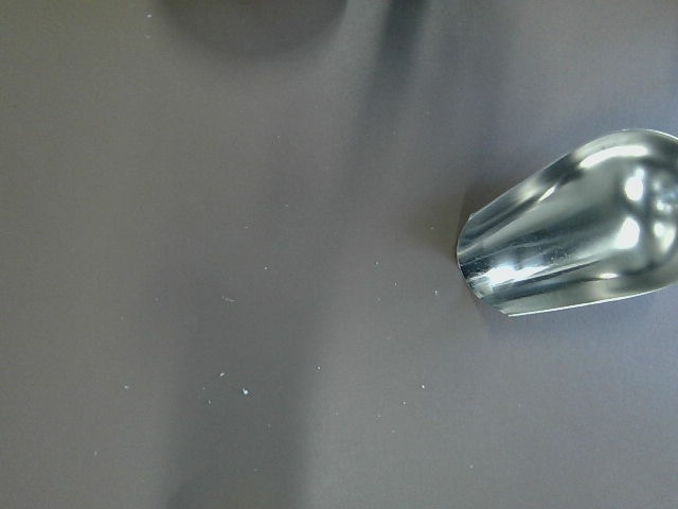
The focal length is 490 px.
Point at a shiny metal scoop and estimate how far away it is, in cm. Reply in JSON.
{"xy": [572, 255], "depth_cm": 30.7}
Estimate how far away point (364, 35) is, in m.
0.331
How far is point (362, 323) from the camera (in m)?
0.327
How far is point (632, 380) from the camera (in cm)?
32.5
